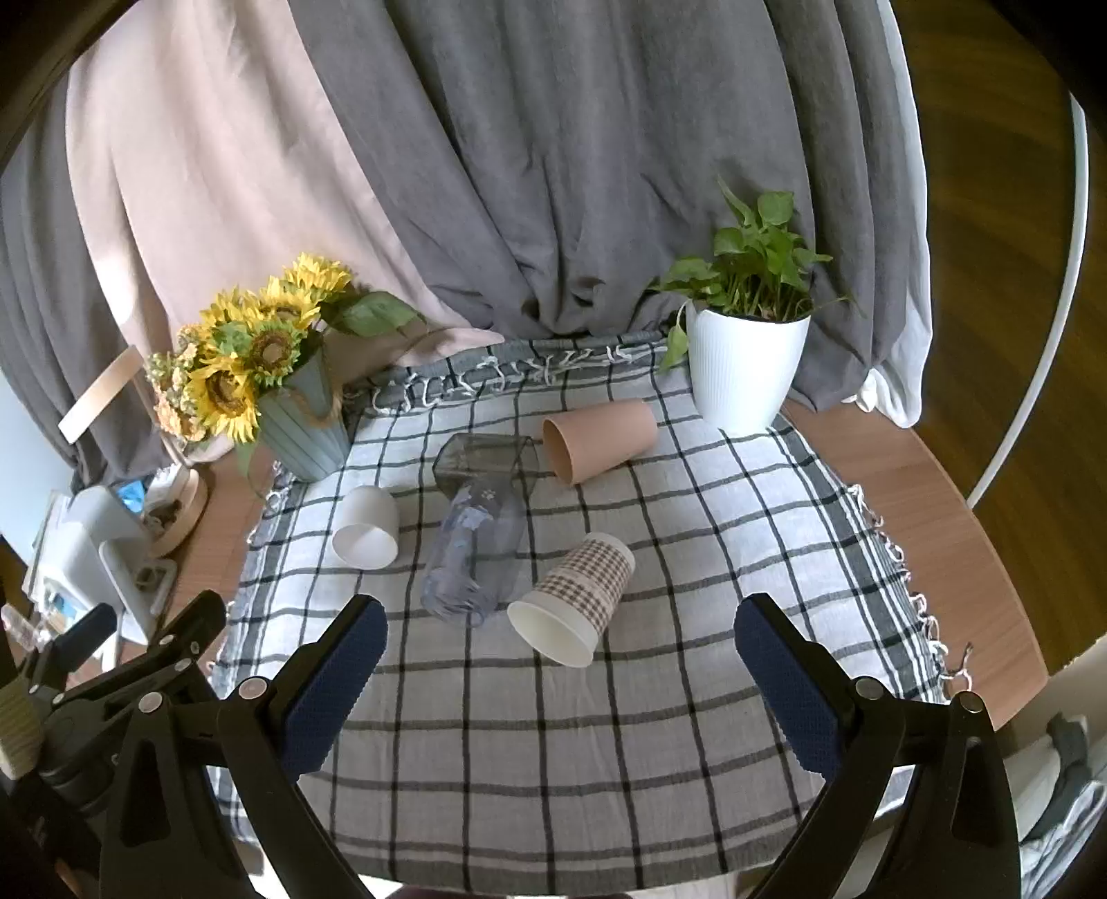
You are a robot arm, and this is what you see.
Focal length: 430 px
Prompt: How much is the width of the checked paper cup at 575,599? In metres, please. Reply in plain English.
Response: The real-world width of the checked paper cup at 575,599 is close to 0.059 metres.

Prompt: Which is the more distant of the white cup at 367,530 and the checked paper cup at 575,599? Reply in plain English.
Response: Checking the white cup at 367,530 against the checked paper cup at 575,599, the farther from the camera turns out to be the white cup.

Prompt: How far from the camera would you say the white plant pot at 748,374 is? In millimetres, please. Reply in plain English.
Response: Seen from the camera, the white plant pot at 748,374 lies at a depth of 403 millimetres.

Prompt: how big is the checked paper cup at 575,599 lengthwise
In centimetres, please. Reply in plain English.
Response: End to end, the checked paper cup at 575,599 spans about 10.8 centimetres.

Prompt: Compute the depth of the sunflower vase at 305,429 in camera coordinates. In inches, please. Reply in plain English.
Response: The range from the camera to the sunflower vase at 305,429 is 17.9 inches.

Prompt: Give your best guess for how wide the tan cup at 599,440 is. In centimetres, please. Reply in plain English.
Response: In reality, the tan cup at 599,440 is 6.7 centimetres wide.

